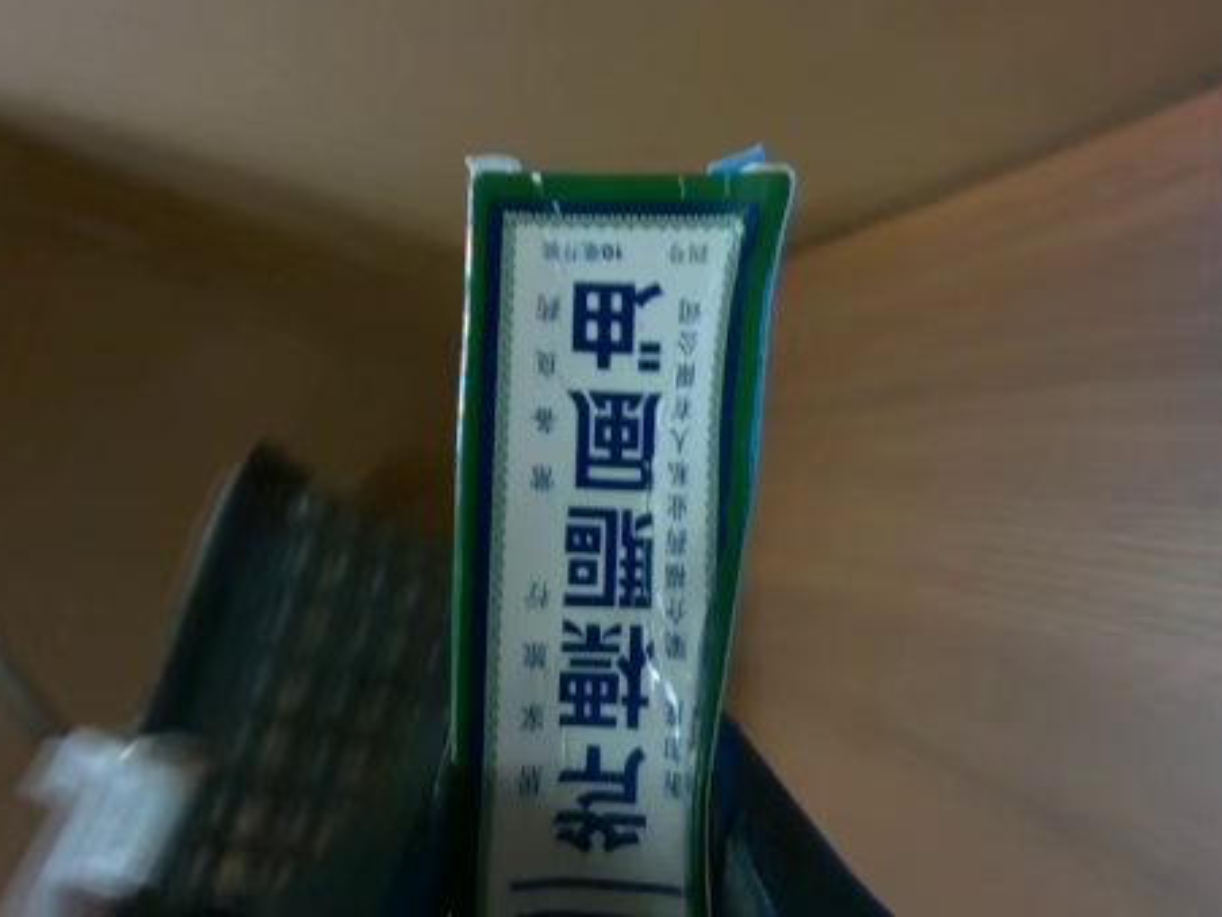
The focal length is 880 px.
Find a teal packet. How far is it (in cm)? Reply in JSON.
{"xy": [620, 263], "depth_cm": 7.8}
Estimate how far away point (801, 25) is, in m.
0.319
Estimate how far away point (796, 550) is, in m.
0.416
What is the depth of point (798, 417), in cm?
45.9
